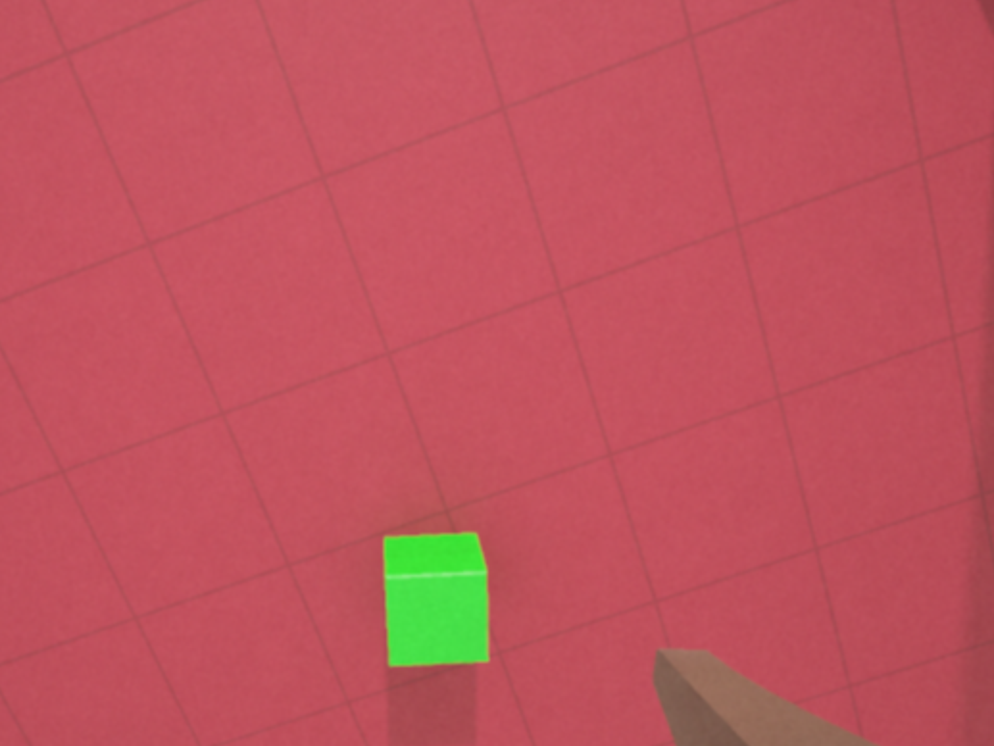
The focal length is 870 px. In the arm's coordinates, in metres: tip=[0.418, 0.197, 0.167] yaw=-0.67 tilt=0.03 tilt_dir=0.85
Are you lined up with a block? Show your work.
Block: at (435, 598)
Spot straight below the gripper: (337, 427)
Offset right in the picture ≈ 0.028 m
Offset up in the picture ≈ -0.038 m
Picture right, in the arm's axes = (cos(yaw), sin(yaw)) = (cos(-0.67), sin(-0.67)) = (0.784, -0.621)
Picture up, in the arm's axes = (-sin(yaw), cos(yaw)) = (0.621, 0.784)
Move = offset right × picture right + offset up × picture up = 0.028 × (0.784, -0.621) + (-0.038) × (0.621, 0.784) = (-0.002, -0.047) m
Target = tip + move = (0.418, 0.197) + (-0.002, -0.047) = (0.416, 0.150) m
Length of the move = √((-0.002)² + (-0.047)²) = 0.047 m
Lined up (within 0.02 m)? 0.047 ≥ 0.02, so no
